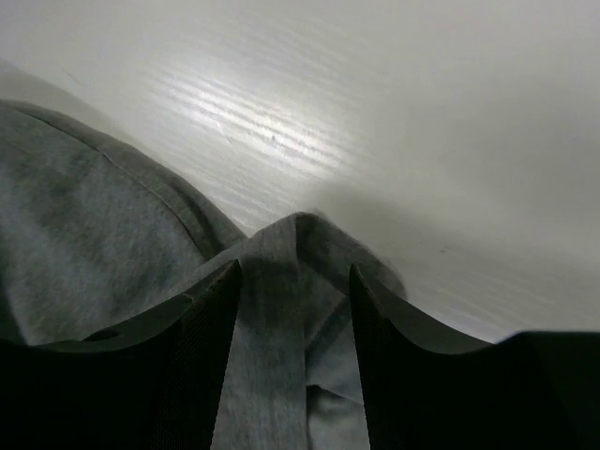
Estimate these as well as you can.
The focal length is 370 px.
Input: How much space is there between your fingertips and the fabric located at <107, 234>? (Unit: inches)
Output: about 3.8 inches
